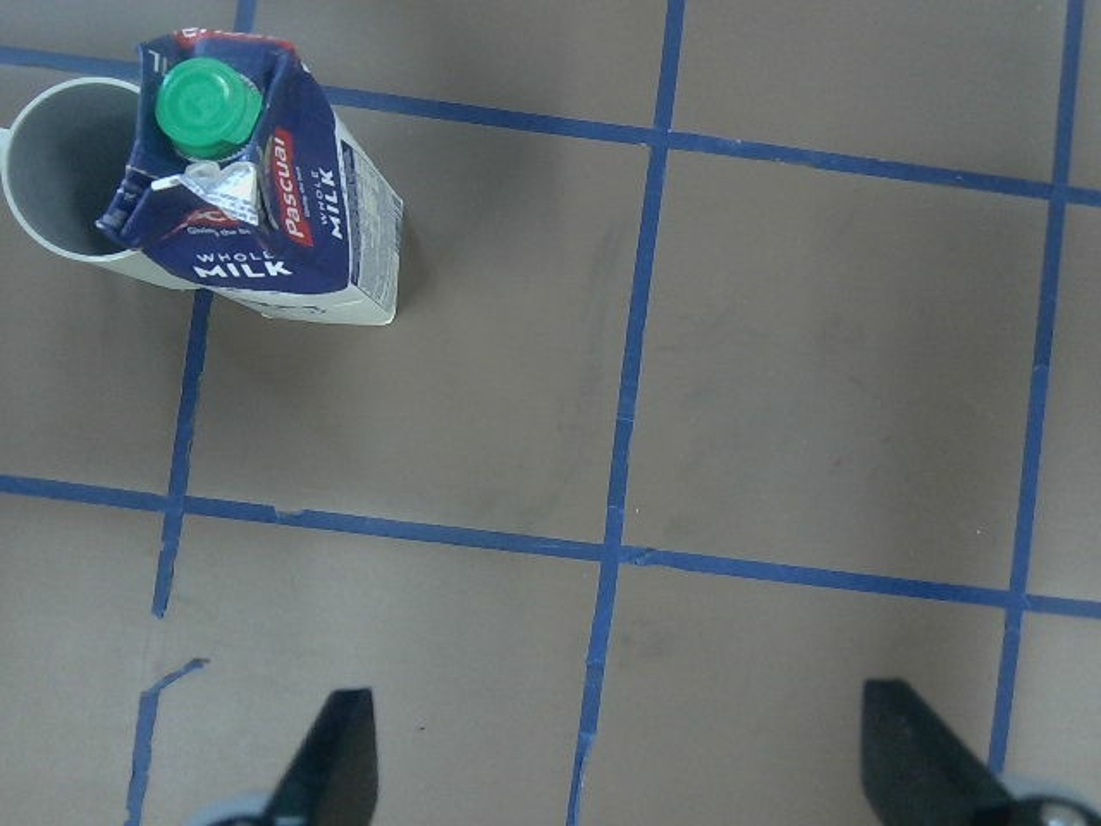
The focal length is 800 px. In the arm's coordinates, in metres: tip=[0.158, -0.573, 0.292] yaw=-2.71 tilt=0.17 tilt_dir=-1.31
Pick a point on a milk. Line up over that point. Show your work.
Milk: at (260, 191)
Spot straight below the gripper: (564, 551)
Gap right in the picture: about -0.104 m
Gap up in the picture: about 0.139 m
Picture right, in the arm's axes = (cos(yaw), sin(yaw)) = (cos(-2.71), sin(-2.71)) = (-0.908, -0.418)
Picture up, in the arm's axes = (-sin(yaw), cos(yaw)) = (0.418, -0.908)
Move = gap right * picture right + gap up * picture up = -0.104 * (-0.908, -0.418) + 0.139 * (0.418, -0.908) = (0.153, -0.083) m
New position = tip + move = (0.158, -0.573) + (0.153, -0.083) = (0.311, -0.656) m
Length of the move = sqrt(0.153^2 + (-0.083)^2) = 0.174 m
Lined up before the move (within 0.02 m)? 0.174 >= 0.02, so no
